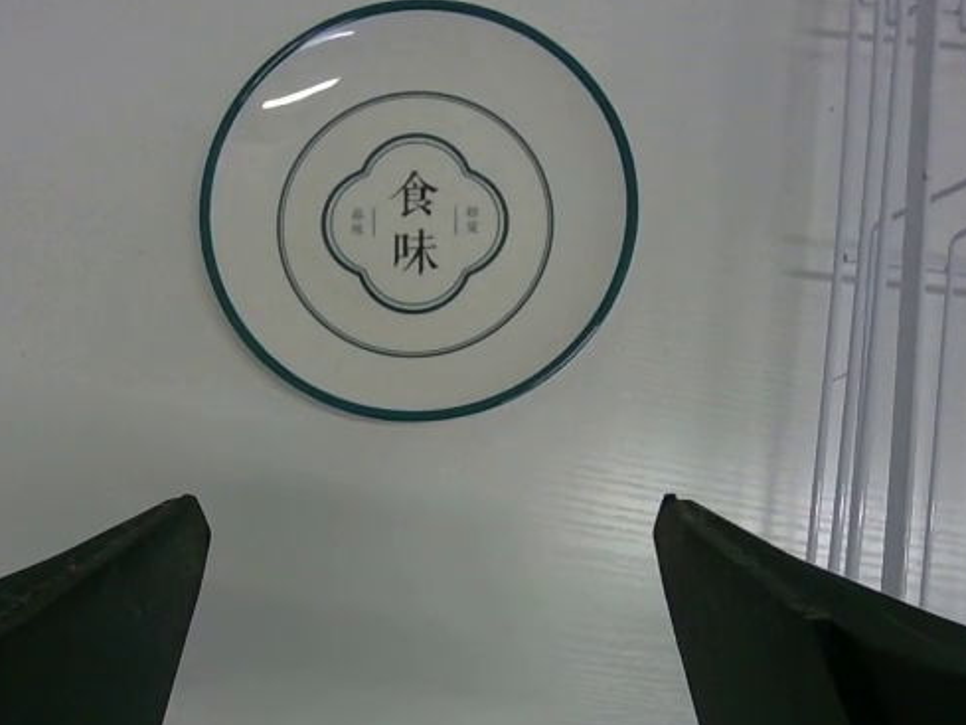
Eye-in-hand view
the dish rack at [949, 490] ahead of fingertips along the gripper's axis ... 9.7 cm.
the dish rack lateral side vs the fingertips ... Right.
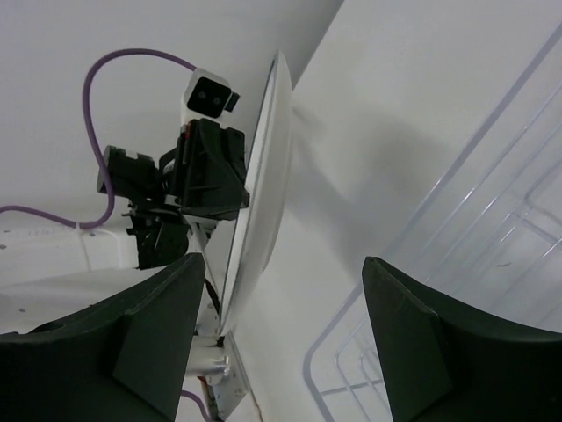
the dish rack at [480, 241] ahead of fingertips along the gripper's axis ... 11.1 cm.
the dish rack lateral side vs the fingertips ... Right.
